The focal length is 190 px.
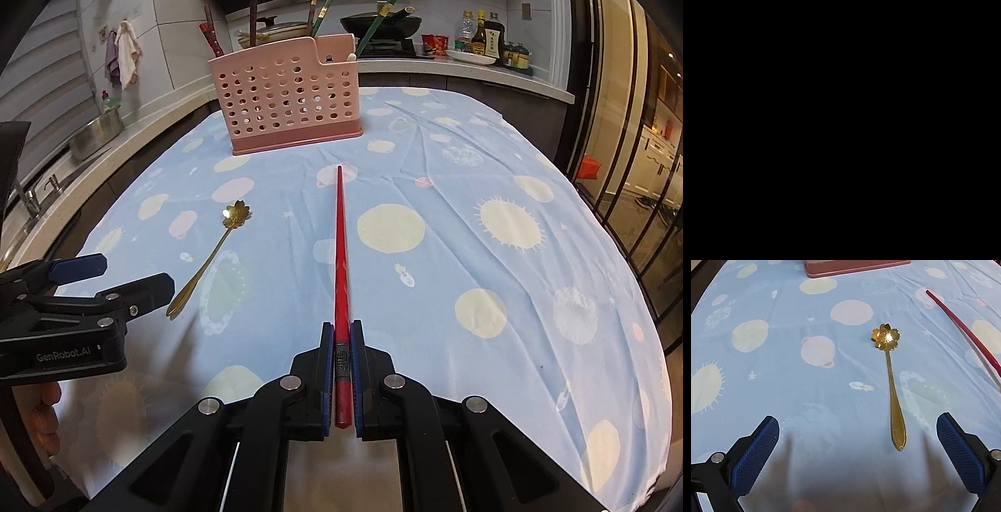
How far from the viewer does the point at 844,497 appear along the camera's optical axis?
124mm

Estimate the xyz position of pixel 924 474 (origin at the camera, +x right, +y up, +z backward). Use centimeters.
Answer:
(5.7, -6.8, -12.7)

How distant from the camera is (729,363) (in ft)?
0.62

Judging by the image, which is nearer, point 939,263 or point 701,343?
point 701,343

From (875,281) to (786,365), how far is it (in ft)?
0.57

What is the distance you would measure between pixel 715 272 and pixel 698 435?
24.53 inches

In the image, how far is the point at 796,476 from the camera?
0.13 meters

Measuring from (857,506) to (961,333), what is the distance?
20.5 cm

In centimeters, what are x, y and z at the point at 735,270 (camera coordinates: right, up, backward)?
(-24.2, 23.5, -31.2)

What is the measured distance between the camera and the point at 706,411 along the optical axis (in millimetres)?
161

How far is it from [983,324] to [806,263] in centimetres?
27.3

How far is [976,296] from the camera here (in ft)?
0.75

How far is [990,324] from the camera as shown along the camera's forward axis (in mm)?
197

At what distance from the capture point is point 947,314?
206 millimetres

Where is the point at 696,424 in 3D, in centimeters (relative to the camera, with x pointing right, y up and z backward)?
(-15.3, -4.5, -15.4)

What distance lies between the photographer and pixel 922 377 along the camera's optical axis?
16.8cm

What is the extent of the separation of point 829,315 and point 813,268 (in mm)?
107

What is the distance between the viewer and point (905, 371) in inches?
6.77

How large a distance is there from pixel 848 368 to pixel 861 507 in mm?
119

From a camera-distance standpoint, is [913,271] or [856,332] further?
[913,271]

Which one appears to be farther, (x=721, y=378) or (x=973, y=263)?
(x=973, y=263)

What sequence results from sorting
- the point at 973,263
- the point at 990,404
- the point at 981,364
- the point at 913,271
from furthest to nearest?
1. the point at 973,263
2. the point at 913,271
3. the point at 981,364
4. the point at 990,404

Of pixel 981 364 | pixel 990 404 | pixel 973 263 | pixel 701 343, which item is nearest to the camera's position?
pixel 990 404
